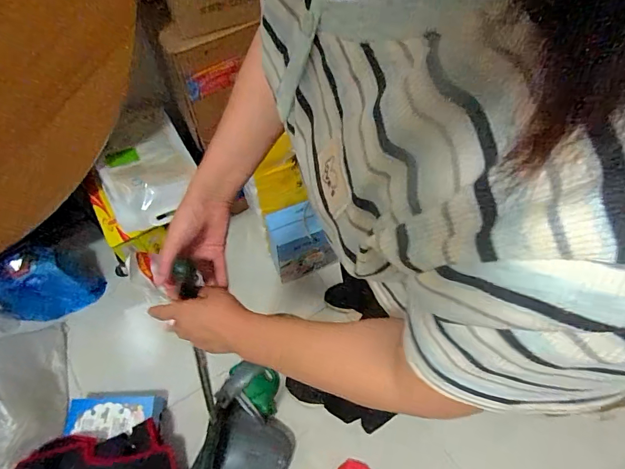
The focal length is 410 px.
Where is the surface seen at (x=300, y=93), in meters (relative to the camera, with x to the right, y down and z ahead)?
(-0.008, -0.090, 0.267)

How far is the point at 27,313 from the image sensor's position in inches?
42.21

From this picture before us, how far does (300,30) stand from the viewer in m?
0.252

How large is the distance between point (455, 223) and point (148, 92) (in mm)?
1157

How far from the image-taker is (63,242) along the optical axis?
45.26 inches

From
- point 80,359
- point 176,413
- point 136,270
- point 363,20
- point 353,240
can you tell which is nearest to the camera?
point 363,20

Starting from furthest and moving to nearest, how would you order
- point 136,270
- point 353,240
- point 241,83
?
point 136,270
point 241,83
point 353,240

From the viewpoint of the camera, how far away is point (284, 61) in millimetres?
273

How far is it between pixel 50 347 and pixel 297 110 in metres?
1.320

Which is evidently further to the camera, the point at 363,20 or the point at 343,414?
the point at 343,414

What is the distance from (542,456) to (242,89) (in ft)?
3.829

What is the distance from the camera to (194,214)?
476mm

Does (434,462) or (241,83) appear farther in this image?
(434,462)

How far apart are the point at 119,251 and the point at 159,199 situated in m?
0.177

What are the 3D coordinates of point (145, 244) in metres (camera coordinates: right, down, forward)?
(-0.462, 0.028, 1.114)

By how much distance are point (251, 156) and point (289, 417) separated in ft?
2.873

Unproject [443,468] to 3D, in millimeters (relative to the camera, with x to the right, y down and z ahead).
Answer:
(339, 613, 1074)

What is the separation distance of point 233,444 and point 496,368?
1.054 meters

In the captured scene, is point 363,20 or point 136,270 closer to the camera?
point 363,20

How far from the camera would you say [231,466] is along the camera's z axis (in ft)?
3.471

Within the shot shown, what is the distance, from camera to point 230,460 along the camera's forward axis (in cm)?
106.6

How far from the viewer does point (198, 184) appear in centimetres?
47.7

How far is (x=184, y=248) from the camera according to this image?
477 mm
